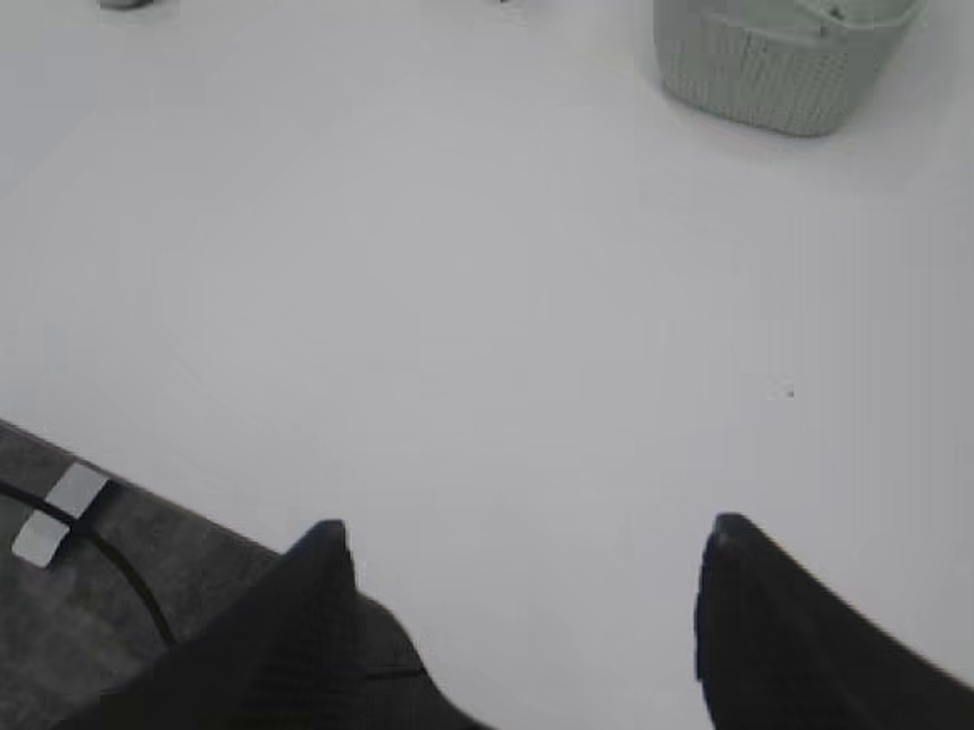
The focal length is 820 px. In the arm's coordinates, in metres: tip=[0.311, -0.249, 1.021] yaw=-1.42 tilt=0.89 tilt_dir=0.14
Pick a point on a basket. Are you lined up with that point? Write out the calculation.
Basket: at (781, 65)
Going straight down, the gripper lands at: (504, 695)
Error right in the image ≈ 0.156 m
Error up in the image ≈ 0.327 m
Image right, in the arm's axes = (cos(yaw), sin(yaw)) = (cos(-1.42), sin(-1.42)) = (0.150, -0.989)
Image up, in the arm's axes = (-sin(yaw), cos(yaw)) = (0.989, 0.150)
Move = error right × image right + error up × image up = 0.156 × (0.150, -0.989) + 0.327 × (0.989, 0.150) = (0.347, -0.105) m
Target = tip + move = (0.311, -0.249) + (0.347, -0.105) = (0.658, -0.354) m
Distance to move = √(0.347² + (-0.105)²) = 0.363 m
Lined up (within 0.02 m)? 0.363 ≥ 0.02, so no
